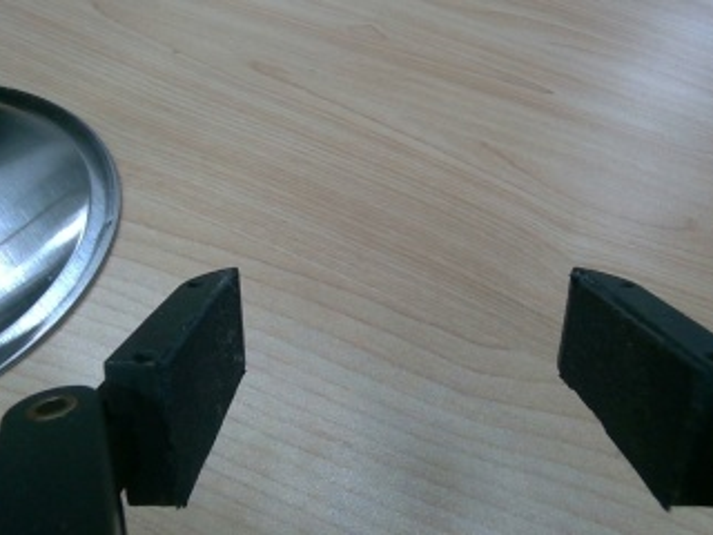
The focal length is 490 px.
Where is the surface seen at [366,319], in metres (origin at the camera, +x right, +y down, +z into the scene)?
(0.003, 0.017, 0.161)

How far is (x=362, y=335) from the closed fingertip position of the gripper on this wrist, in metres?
0.05

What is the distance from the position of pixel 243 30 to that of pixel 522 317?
0.640 ft

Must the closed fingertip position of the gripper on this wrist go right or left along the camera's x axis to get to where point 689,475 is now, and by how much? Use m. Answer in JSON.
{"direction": "right", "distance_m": 0.038}

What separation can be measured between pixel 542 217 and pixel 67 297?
0.572ft

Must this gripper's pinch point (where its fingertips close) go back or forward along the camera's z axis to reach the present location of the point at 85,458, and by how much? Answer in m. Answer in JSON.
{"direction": "back", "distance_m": 0.057}

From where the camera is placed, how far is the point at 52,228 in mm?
166

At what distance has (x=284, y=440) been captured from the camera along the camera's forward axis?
0.14 m

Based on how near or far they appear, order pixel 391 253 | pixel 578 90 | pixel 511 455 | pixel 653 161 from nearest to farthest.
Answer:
pixel 511 455 → pixel 391 253 → pixel 653 161 → pixel 578 90

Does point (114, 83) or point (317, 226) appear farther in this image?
point (114, 83)

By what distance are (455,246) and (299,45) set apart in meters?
0.14

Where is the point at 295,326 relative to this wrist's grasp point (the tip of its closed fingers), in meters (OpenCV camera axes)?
(-0.030, 0.013, 0.045)

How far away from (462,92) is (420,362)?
0.14 metres

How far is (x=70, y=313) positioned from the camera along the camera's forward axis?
151 millimetres

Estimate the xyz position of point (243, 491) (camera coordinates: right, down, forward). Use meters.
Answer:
(-0.030, 0.060, 0.129)

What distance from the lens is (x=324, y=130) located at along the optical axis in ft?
0.69

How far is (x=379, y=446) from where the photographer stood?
139mm

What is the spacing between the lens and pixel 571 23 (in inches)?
11.22

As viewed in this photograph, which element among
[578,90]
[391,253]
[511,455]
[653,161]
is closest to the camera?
[511,455]

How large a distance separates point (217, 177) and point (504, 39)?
0.600 ft

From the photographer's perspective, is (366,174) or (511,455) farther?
(366,174)

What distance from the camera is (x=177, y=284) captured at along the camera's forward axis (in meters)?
0.16

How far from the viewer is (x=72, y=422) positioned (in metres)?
0.06

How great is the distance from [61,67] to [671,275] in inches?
10.67

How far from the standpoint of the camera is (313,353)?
15.3 cm

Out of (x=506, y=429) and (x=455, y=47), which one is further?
(x=455, y=47)

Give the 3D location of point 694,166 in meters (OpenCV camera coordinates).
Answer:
(0.159, -0.048, 0.225)
